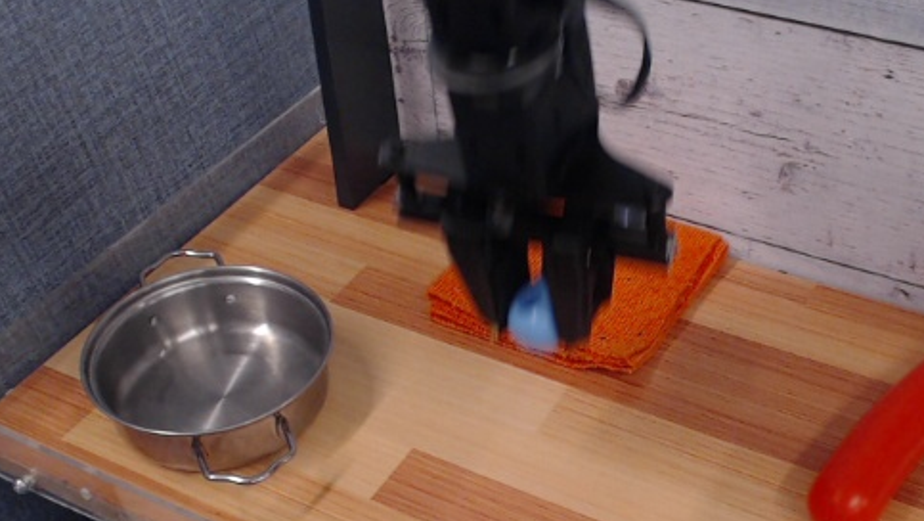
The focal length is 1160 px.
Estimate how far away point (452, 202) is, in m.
0.39
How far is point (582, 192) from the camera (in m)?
0.36
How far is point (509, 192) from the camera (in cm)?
36.7
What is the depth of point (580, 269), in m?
0.38
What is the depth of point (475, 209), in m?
0.39
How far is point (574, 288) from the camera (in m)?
0.39
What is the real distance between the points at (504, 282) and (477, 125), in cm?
7.5
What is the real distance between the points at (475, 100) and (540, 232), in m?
0.06
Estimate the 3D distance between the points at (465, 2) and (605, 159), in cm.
7.1
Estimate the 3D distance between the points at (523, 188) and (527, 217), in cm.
2.0
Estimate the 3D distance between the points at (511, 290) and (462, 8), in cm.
12.2
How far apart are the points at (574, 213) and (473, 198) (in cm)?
3.9
